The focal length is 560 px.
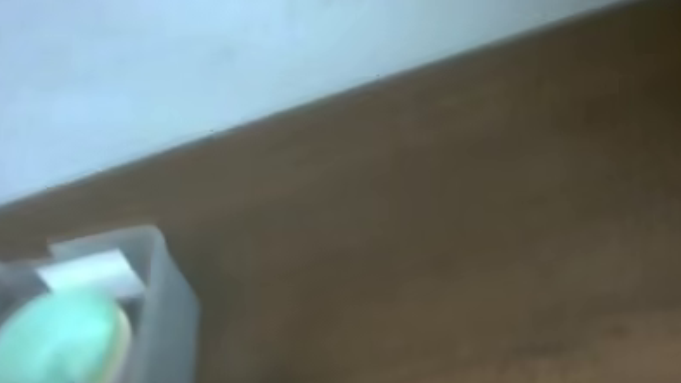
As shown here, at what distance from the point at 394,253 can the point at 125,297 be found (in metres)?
0.251

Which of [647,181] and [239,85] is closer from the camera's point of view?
[647,181]

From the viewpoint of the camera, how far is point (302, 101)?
0.731 metres

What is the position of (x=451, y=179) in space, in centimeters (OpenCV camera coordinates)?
(11.2, -1.2, 56.3)

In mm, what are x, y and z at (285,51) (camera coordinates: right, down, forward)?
(-65, -166, 684)

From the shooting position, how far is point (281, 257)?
0.554 metres

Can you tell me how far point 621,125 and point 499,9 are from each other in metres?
0.226

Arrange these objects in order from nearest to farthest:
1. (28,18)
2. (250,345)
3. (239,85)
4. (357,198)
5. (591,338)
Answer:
1. (591,338)
2. (250,345)
3. (357,198)
4. (28,18)
5. (239,85)

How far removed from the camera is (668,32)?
2.073 feet

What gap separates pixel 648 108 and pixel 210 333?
1.586 feet

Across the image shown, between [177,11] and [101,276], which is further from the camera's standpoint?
[177,11]

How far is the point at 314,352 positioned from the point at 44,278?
24.9 centimetres

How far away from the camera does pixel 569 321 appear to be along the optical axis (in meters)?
0.422

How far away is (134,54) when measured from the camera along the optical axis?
0.661 meters

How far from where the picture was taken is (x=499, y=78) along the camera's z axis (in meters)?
0.657

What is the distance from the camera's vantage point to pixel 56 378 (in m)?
0.492

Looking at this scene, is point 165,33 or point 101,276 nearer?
point 101,276

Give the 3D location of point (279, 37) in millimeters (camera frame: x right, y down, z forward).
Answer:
(-69, -179, 672)

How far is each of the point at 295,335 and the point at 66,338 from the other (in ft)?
0.672

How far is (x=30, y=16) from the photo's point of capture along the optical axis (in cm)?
62.0

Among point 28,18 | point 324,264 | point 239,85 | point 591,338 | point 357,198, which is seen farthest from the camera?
point 239,85

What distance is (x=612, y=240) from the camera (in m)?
0.461

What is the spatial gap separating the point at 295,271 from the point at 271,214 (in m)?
0.088
